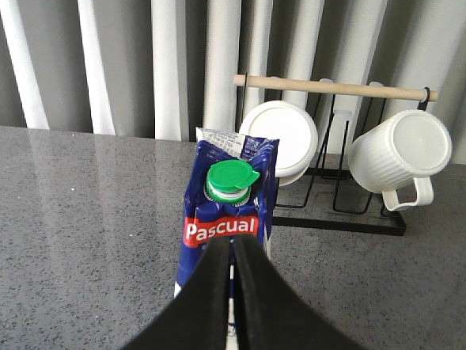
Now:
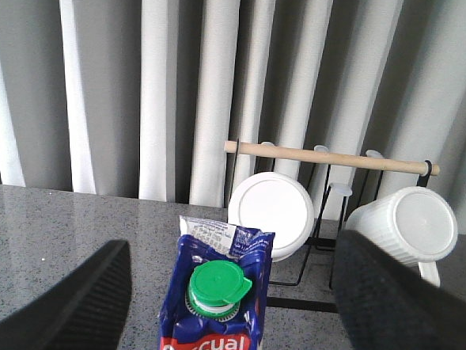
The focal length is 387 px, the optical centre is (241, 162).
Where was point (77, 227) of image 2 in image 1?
[101, 163]
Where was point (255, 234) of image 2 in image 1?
[262, 142]
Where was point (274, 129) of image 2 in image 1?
[281, 70]
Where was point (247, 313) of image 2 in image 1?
[256, 199]
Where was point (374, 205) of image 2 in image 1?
[375, 129]
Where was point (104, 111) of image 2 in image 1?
[118, 53]
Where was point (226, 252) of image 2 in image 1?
[237, 156]
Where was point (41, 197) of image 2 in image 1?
[65, 138]
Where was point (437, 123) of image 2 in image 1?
[440, 54]
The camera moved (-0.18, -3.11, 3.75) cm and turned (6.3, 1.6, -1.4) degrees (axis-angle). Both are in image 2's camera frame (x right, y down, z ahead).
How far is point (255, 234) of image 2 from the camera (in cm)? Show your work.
Same point in image 1: (262, 142)
Lens distortion: small
Corrected for the turn = (262, 142) rotated by (-6.3, -1.6, 1.4) degrees = (251, 185)
Shift in y = 185 − 234 = -49 px
Pixels from centre = 185 − 162 = 23 px
Depth = (focal length × move down − pixels from centre × move ahead) / shift = (387 × (-3.11) − 23 × 3.75) / (-49) = (-1203.57 − 86.25) / (-49) = -1289.82 / (-49) = 26.3 cm
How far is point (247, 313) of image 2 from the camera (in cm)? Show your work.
Same point in image 1: (256, 199)
Lens distortion: small
Corrected for the turn = (256, 199) rotated by (-6.3, -1.6, 1.4) degrees = (244, 243)
Shift in y = 243 − 313 = -70 px
Pixels from centre = 243 − 162 = 81 px
Depth = (focal length × move down − pixels from centre × move ahead) / shift = (387 × (-3.11) − 81 × 3.75) / (-70) = (-1203.57 − 303.75) / (-70) = -1507.32 / (-70) = 21.5 cm
